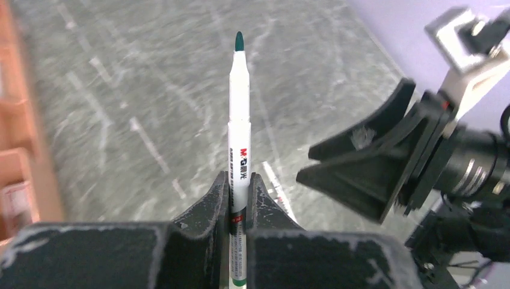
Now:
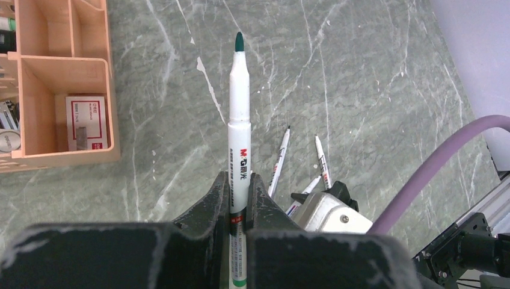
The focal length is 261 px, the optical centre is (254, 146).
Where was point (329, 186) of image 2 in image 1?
[287, 207]
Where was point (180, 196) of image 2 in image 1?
hidden
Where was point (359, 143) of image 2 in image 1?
hidden
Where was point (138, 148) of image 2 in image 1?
[84, 218]
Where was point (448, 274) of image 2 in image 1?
[434, 263]
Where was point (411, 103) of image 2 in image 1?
[356, 105]
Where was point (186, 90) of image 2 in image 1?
[124, 151]
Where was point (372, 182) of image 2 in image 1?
hidden
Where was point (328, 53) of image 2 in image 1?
[261, 82]
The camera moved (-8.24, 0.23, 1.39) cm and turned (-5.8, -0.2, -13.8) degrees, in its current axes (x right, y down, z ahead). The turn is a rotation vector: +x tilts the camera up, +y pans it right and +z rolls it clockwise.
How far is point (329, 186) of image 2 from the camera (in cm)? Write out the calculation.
Match in image 1: (287, 207)
Lens distortion: small
Corrected for the turn = (287, 207) rotated by (5.8, 0.2, 13.8) degrees = (275, 186)
Parallax in x = 275 - 329 = -54 px
Pixels from centre = 275 - 254 = 21 px
Depth = (focal length * move right - pixels from centre * move ahead) / parallax = (261 * (-8.24) - 21 * 1.39) / (-54) = (-2150.64 - 29.19) / (-54) = -2179.83 / (-54) = 40.4 cm
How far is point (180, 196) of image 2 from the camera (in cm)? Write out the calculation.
Match in image 1: hidden, so can't triangulate
Depth ≈ 32.4 cm
